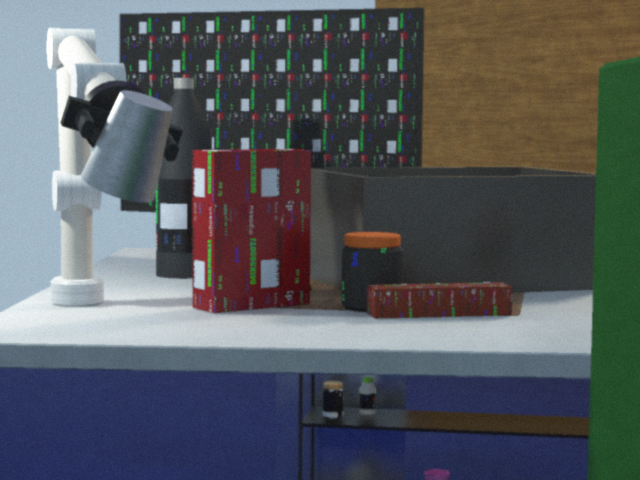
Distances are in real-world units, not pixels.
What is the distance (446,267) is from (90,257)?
50.4 centimetres

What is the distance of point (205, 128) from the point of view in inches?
84.64

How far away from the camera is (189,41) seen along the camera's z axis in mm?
2434

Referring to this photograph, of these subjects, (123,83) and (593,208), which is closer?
(123,83)

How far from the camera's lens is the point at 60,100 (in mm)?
1856

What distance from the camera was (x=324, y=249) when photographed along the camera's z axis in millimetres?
2095

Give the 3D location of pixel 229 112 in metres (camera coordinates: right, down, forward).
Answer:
(-0.158, -0.223, 2.415)

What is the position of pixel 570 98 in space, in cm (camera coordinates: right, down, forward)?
(120.0, -67.8, 662.1)

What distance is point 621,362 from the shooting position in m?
0.884

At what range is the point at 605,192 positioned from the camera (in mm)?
960

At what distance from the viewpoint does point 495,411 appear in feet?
18.026

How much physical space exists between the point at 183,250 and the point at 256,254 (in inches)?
13.84

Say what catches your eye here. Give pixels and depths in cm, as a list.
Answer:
- box [250,229]: 181.3 cm

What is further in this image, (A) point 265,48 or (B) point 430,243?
(A) point 265,48

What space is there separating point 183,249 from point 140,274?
0.329ft

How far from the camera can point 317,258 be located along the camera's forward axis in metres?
2.128

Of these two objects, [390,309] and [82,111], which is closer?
[82,111]

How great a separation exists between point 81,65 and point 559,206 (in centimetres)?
76.1
